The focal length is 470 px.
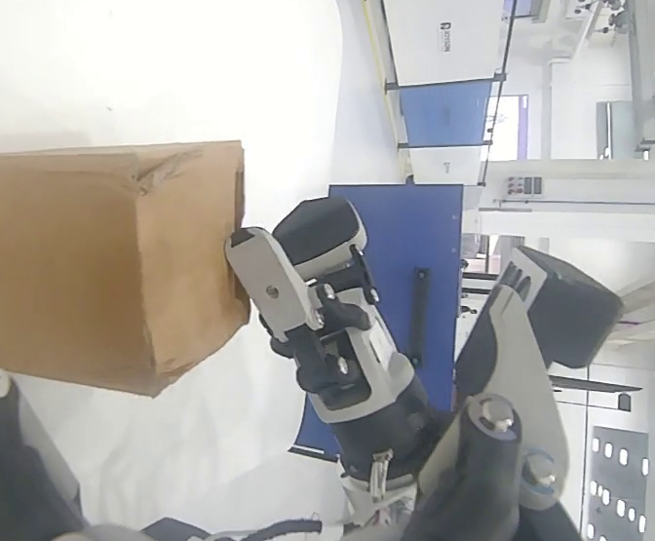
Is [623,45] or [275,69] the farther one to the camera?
[623,45]

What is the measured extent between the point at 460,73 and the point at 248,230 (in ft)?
15.72

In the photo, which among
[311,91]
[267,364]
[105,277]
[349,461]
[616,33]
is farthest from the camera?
[616,33]

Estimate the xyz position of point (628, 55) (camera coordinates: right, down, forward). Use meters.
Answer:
(3.480, -2.501, 5.825)

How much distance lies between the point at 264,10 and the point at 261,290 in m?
0.32

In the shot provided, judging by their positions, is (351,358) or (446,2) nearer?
(351,358)

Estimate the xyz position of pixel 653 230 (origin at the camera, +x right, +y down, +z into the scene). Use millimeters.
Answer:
(3349, -413, 5288)

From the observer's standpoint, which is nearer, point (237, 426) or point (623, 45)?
point (237, 426)

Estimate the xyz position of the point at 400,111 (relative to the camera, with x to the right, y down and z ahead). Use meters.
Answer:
(0.744, -1.651, 5.008)

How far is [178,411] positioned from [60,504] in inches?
10.13

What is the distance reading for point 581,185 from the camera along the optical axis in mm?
5478

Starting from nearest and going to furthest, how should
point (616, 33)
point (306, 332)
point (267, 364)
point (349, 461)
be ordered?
point (306, 332), point (349, 461), point (267, 364), point (616, 33)

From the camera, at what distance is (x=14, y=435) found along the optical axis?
0.07 m

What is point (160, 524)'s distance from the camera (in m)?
0.29

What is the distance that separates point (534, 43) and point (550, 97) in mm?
677

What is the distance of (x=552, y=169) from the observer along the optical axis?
559.0 centimetres

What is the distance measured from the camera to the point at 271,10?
0.43 metres

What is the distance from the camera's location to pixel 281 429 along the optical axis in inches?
21.06

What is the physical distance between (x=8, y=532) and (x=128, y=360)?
0.09 m

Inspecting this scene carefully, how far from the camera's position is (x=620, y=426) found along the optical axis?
6.05 meters

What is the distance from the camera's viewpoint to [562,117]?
608.1cm

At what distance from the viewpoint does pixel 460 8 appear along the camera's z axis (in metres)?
3.79

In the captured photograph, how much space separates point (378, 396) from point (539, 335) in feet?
0.25
